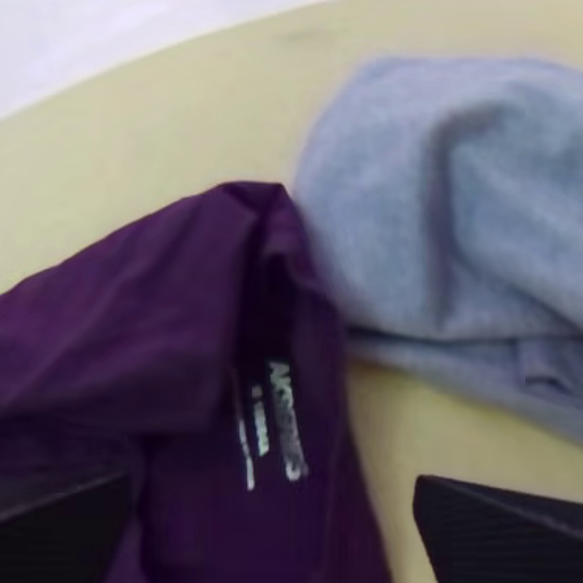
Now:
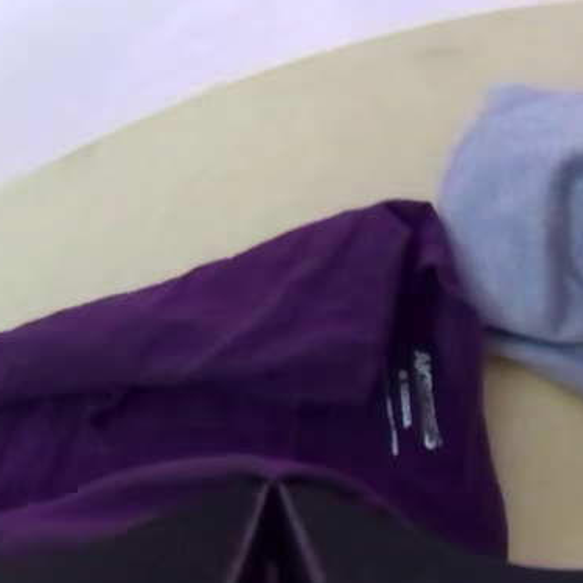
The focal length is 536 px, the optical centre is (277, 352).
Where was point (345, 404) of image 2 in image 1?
[186, 429]
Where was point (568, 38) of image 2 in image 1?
[452, 14]
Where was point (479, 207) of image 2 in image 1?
[341, 185]
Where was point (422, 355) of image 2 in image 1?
[279, 366]
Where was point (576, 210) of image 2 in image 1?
[457, 181]
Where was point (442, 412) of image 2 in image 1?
[305, 434]
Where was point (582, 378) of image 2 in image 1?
[476, 381]
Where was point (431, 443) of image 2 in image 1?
[294, 473]
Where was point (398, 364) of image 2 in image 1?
[251, 379]
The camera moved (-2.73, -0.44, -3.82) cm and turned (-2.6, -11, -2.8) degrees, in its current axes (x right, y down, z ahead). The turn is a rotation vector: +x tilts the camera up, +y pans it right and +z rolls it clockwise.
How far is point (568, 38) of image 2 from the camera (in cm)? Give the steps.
In image 1: (452, 14)
Lens distortion: too large to triangulate
Depth by eye ≈ 27.8 cm
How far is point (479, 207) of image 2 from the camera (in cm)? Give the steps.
In image 1: (341, 185)
Lens distortion: too large to triangulate
Depth by eye ≈ 22.2 cm
